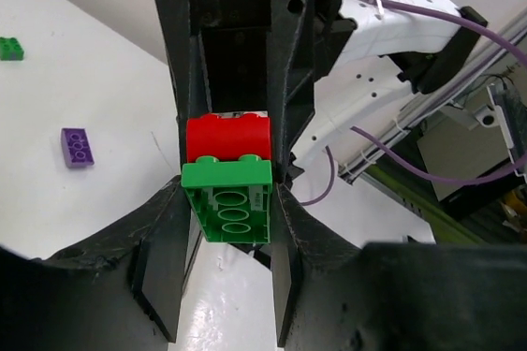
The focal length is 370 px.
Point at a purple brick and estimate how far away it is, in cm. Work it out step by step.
Position in the image: (74, 141)
Edges: (63, 150), (88, 144)
Size in the image = √((88 − 63)² + (150 − 144)²) = 26 px
Actual size ≈ 3.6 cm
Depth = focal length × actual size ÷ size in the image = 370 × 3.6 ÷ 26 = 51.2 cm
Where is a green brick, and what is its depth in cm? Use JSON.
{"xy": [7, 48], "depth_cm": 55.7}
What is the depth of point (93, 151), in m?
0.548
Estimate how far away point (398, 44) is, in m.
0.396
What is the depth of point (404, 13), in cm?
37.6
